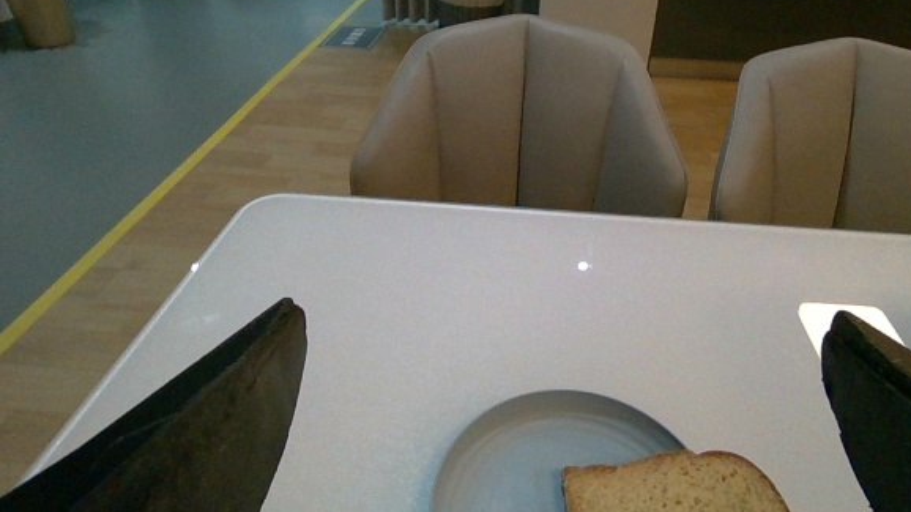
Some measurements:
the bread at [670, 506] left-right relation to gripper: right
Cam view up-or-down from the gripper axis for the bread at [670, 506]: down
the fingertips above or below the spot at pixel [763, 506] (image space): above
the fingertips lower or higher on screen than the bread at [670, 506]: higher
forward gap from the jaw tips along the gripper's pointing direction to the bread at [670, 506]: 177 mm
